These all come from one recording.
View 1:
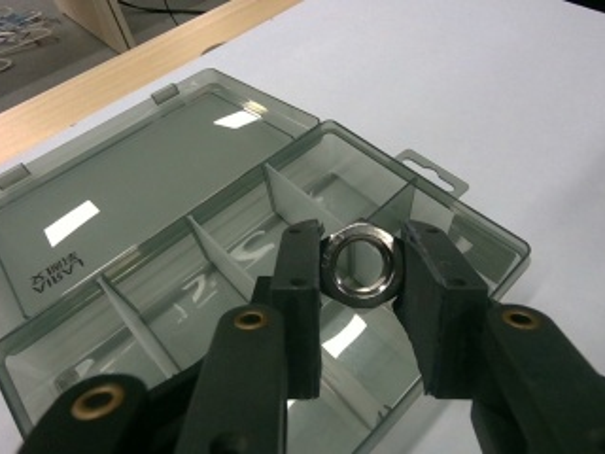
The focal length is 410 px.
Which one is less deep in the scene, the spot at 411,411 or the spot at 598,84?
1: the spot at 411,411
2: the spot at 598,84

1

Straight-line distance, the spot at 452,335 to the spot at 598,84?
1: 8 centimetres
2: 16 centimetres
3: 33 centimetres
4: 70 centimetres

3

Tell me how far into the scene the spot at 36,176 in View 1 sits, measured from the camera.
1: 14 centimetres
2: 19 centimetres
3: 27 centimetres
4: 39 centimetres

3

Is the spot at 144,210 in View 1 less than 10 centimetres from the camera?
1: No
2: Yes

1

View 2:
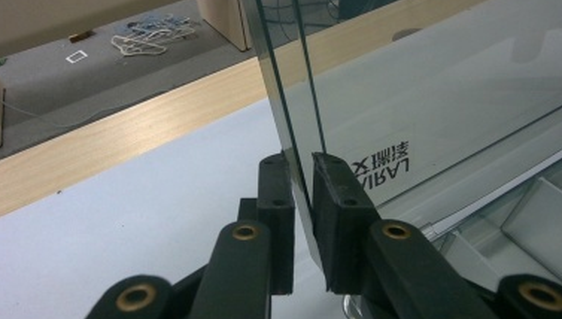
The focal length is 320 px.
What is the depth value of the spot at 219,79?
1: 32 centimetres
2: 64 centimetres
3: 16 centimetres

1

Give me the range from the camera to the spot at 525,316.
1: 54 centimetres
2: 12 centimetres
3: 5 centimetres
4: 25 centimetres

3

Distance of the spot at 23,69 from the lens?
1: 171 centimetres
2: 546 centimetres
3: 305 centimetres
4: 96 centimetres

1

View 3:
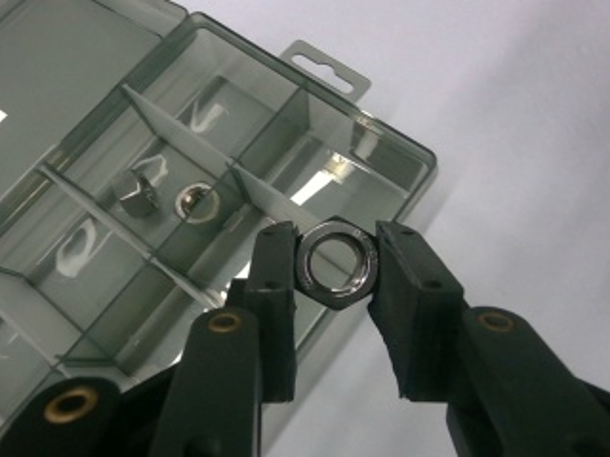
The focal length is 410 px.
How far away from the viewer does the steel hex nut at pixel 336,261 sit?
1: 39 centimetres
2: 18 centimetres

2

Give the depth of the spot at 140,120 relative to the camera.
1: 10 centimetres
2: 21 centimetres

2

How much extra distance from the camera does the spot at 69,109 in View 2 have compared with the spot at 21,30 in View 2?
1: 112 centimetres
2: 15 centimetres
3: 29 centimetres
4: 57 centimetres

3

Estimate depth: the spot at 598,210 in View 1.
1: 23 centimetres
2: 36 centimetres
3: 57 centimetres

1

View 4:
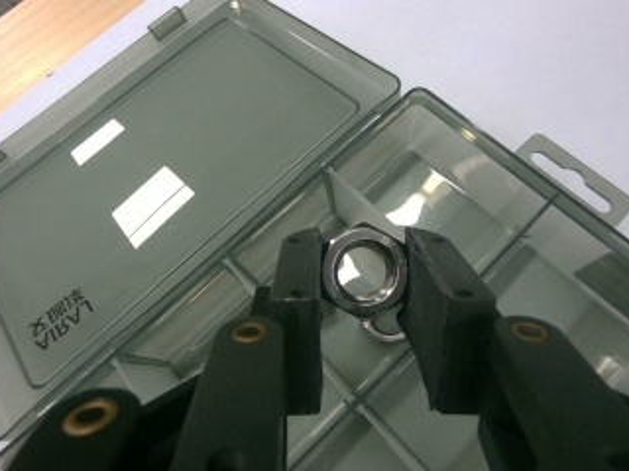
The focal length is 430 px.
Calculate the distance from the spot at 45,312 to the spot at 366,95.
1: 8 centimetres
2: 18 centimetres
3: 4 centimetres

2

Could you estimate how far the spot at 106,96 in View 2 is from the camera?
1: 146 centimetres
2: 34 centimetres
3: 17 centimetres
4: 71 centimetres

1

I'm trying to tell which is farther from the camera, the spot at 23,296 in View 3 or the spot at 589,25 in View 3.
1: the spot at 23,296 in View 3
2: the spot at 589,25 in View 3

2

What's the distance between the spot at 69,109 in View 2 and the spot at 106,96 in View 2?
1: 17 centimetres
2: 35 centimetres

1

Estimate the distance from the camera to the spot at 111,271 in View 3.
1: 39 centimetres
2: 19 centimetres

2

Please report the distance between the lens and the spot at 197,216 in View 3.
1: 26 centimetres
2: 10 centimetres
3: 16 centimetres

3

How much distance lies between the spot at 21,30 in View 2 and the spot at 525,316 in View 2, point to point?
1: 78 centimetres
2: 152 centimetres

2

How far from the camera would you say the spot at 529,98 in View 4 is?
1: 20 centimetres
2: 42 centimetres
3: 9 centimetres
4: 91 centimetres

1

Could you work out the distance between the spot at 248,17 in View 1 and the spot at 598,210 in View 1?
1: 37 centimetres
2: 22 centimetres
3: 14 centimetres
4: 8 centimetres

1

